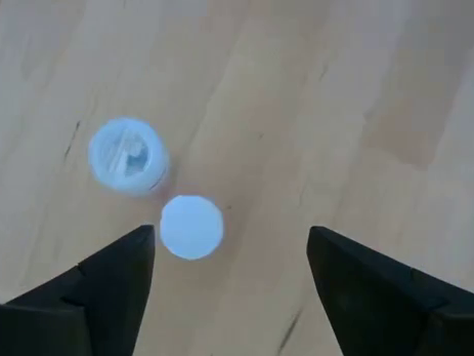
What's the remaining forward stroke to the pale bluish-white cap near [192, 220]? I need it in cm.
2.8 centimetres
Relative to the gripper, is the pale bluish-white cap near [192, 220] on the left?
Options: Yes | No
Yes
